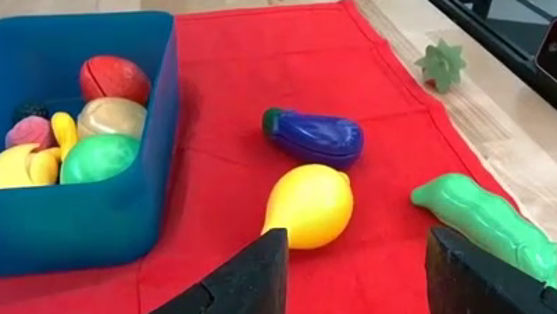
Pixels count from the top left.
Question: At what distance from the camera does pixel x=534, y=113 appear (centimetres)? Leave out the unit.
Answer: 34.1

Question: At what distance from the camera does pixel x=214, y=91 appear (centimetres)? Leave out the unit.
Answer: 37.4

Question: At what distance from the camera does pixel x=96, y=186 appear (centimetres)? Leave out the unit.
Answer: 20.3

